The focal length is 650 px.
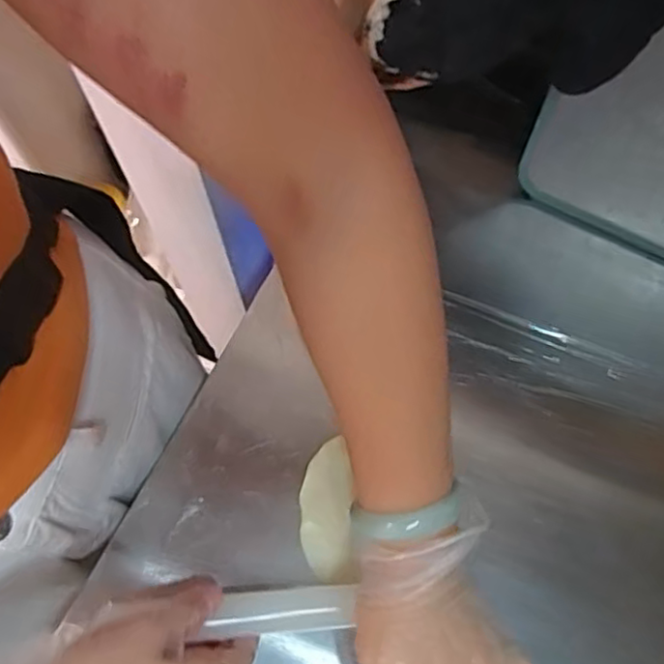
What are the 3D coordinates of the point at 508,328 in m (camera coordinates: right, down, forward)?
(0.137, -0.001, 0.507)

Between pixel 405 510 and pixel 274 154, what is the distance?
17.8 cm

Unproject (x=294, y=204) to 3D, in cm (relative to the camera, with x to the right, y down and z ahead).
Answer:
(-1.3, -4.4, 24.4)

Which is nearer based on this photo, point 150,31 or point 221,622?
point 150,31

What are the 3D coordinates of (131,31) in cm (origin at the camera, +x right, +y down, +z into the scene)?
(-5.2, -7.6, 18.4)

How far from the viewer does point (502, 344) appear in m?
0.50

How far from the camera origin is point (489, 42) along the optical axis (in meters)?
0.35

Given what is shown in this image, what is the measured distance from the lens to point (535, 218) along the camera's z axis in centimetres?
57.8

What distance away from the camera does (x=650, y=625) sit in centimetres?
77.1

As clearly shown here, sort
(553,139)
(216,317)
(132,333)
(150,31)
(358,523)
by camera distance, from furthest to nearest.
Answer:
1. (216,317)
2. (553,139)
3. (132,333)
4. (358,523)
5. (150,31)

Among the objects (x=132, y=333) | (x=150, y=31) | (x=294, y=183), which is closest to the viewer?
(x=150, y=31)

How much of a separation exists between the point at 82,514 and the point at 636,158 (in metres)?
0.45

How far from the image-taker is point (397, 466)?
293 millimetres

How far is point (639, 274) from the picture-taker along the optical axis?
0.57m

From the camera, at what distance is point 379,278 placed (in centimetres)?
24.8

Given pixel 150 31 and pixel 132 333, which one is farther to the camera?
pixel 132 333

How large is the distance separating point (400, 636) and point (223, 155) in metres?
0.26

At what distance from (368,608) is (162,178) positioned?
538mm

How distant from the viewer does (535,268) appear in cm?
62.0

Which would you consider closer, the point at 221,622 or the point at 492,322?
the point at 221,622

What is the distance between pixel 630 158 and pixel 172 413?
0.38 metres

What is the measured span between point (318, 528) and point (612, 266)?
0.35 meters

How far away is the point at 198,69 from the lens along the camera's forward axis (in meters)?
0.20
